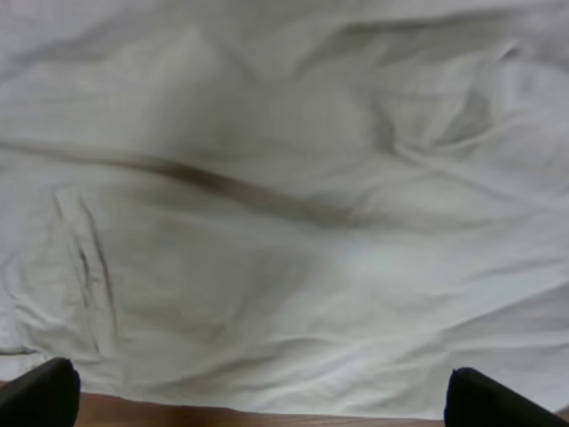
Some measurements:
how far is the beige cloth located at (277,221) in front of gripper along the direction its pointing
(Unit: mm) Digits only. 185
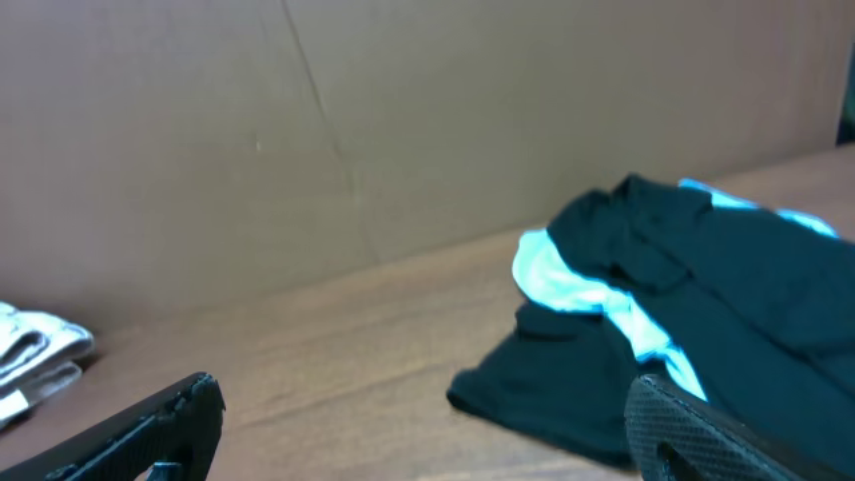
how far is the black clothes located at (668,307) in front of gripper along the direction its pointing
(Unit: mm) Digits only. 213
